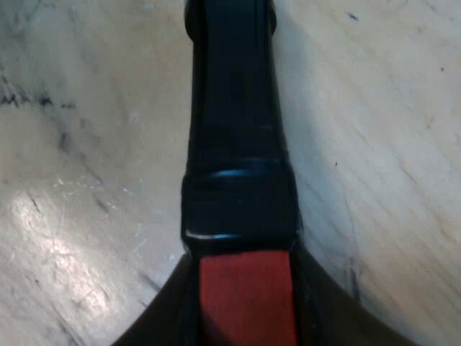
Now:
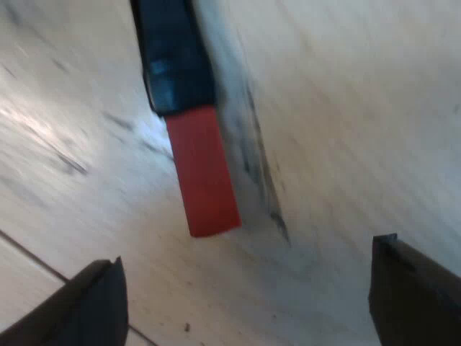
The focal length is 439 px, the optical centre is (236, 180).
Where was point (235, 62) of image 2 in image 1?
[336, 231]
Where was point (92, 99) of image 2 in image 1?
[132, 254]
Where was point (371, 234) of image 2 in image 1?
out of view
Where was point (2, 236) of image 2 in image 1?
out of view
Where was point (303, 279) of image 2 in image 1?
out of view
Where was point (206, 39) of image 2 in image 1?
[300, 196]
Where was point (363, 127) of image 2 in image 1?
out of view
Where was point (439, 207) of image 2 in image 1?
out of view
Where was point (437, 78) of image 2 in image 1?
out of view
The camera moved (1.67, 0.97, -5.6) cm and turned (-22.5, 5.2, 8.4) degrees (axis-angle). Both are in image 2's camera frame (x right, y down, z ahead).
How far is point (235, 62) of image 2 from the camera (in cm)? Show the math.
Same point in image 1: (336, 231)
Lens distortion: small
With the camera's turn undone = (336, 231) rotated by (22.5, -5.2, -8.4) degrees = (291, 43)
Parallax in x = 291 - 235 = 56 px
Pixels from centre = 291 - 236 = 55 px
Depth = (focal length * move right - pixels from centre * move ahead) / parallax = (439 * 1.67 - 55 * (-5.6)) / 56 = (733.13 - (-308)) / 56 = 1041.13 / 56 = 18.6 cm
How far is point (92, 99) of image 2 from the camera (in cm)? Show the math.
Same point in image 1: (132, 254)
Lens distortion: small
With the camera's turn undone = (132, 254) rotated by (22.5, -5.2, -8.4) degrees = (87, 98)
Parallax in x = 87 - 92 = -5 px, too small to triangulate
Depth by eye ≈ 18.6 cm
